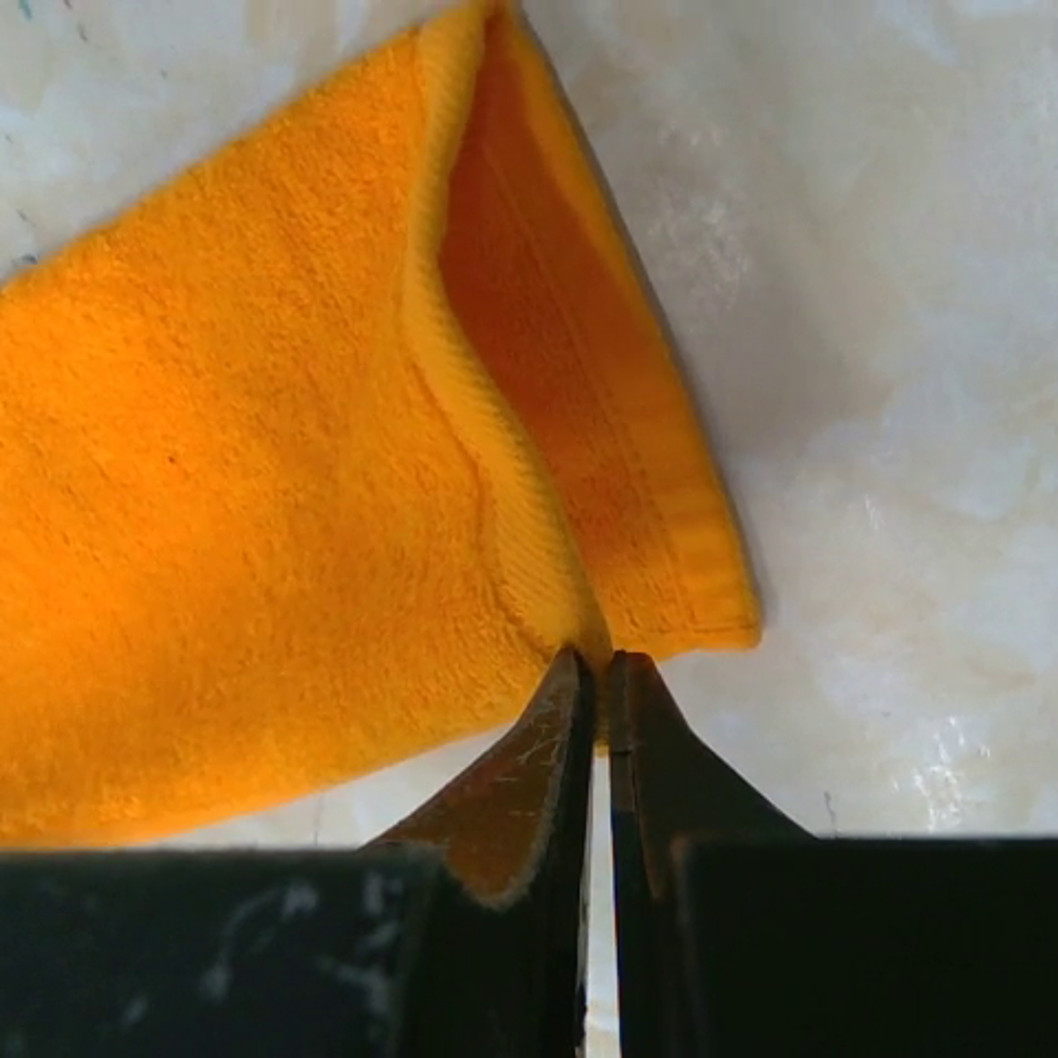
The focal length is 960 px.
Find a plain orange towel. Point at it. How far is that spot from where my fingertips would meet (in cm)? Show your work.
Where the fingertips would meet: pixel (612, 667), depth ~ 14.9 cm
Plain orange towel: pixel (186, 541), depth ~ 21.0 cm
Ahead = object depth - fingertip depth = 21.0 - 14.9 = 6.1 cm
Right of the fingertips ~ -9.6 cm
Down from the fingertips ~ -1.9 cm
Total distance = sqrt(ahead**2 + right**2 + down**2) = sqrt(6.1**2 + (-9.6)**2 + (-1.9)**2) = 11.5 cm
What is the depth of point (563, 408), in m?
0.174
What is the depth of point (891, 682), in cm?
19.2
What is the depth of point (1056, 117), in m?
0.139
